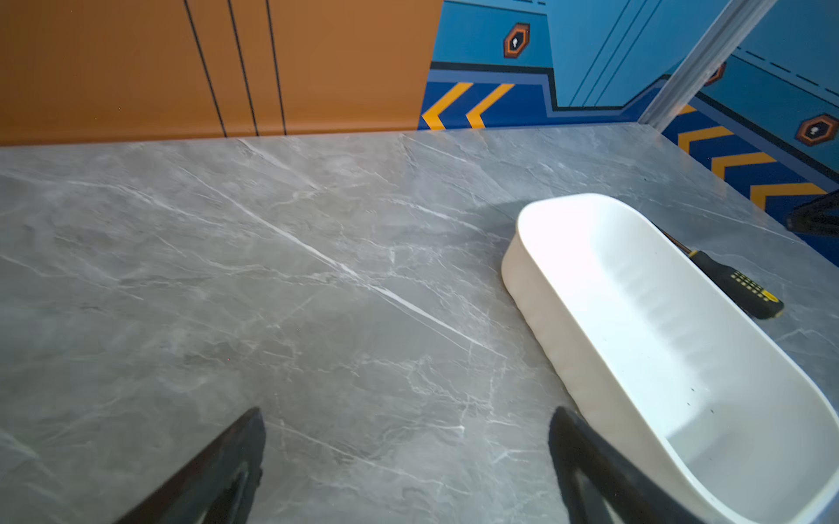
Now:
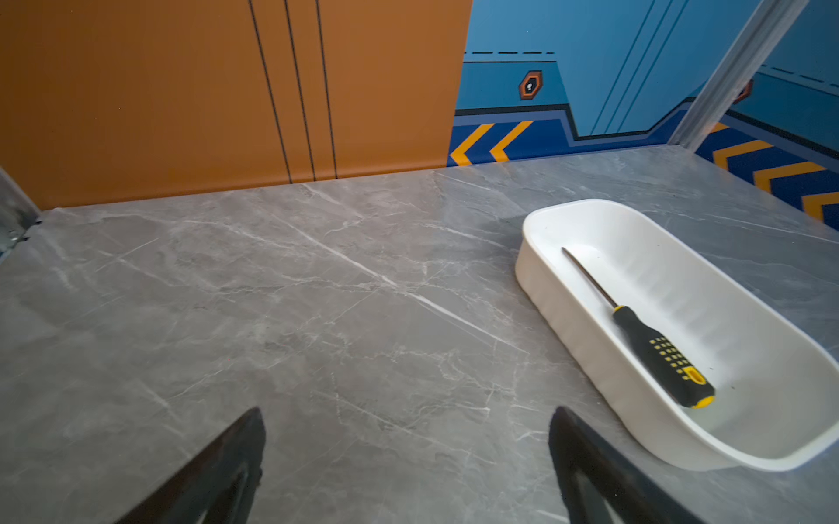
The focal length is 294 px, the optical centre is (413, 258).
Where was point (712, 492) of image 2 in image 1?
hidden
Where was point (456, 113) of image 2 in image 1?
[432, 65]
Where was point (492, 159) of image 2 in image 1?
[467, 124]
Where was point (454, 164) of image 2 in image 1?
[426, 127]
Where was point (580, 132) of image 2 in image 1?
[559, 102]
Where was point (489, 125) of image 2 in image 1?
[467, 84]
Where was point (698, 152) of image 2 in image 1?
[664, 133]
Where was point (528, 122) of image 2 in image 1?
[509, 85]
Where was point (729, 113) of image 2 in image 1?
[699, 95]
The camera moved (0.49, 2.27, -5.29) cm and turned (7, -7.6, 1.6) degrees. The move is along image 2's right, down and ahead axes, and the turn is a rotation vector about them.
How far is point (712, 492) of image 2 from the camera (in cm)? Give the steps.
Match in image 1: hidden, so can't triangulate
Depth by eye ≈ 22.2 cm
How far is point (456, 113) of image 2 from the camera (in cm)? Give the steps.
Match in image 1: (432, 65)
Lens distortion: small, but non-square pixels can throw off triangulation
Depth by eye ≈ 48.1 cm
